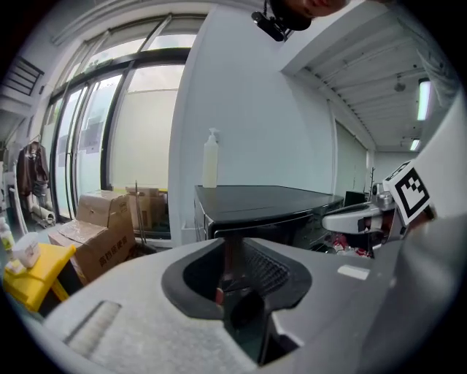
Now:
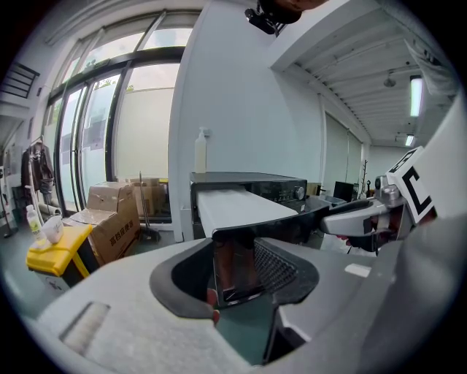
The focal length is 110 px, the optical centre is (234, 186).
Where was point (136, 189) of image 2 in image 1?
[132, 199]
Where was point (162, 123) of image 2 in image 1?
[163, 127]
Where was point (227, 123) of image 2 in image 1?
[237, 127]
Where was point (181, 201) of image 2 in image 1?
[182, 216]
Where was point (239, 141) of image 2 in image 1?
[251, 148]
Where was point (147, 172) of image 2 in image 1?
[144, 181]
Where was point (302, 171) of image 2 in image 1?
[315, 181]
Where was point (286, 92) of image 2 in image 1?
[297, 97]
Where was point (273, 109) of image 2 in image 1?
[285, 114]
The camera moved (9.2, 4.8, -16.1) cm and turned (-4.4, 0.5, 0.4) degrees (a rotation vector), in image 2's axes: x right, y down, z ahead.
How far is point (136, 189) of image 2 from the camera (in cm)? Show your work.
Same point in image 1: (132, 199)
Lens distortion: too large to triangulate
Depth ≈ 122.2 cm
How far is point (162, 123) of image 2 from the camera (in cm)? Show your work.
Same point in image 1: (163, 127)
Lens distortion: too large to triangulate
Depth ≈ 111.4 cm
